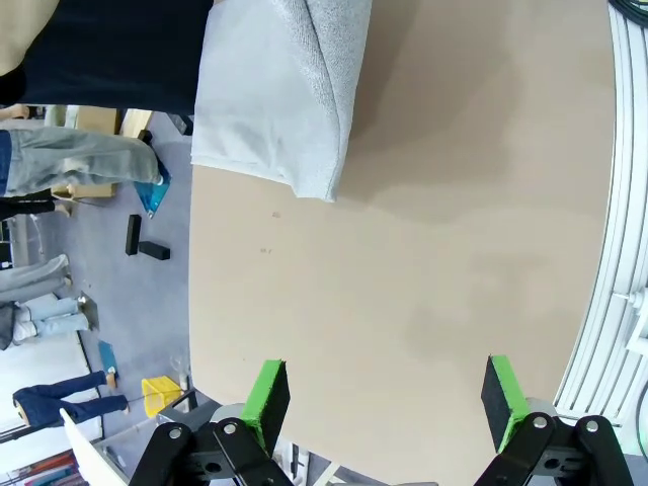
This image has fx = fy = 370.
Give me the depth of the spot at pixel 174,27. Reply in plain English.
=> I'd say 1.6 feet.
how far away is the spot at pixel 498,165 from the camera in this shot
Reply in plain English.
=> 1.1 feet from the camera.
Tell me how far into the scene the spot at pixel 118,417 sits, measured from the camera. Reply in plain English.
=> The spot at pixel 118,417 sits about 9.5 feet away.
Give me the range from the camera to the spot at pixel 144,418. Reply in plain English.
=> Roughly 8.5 feet.
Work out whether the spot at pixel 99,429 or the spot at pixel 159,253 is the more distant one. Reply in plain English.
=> That's the spot at pixel 99,429.
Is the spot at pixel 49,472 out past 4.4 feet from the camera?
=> Yes.
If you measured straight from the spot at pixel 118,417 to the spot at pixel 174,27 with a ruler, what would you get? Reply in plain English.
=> Somewhere around 11.8 feet.
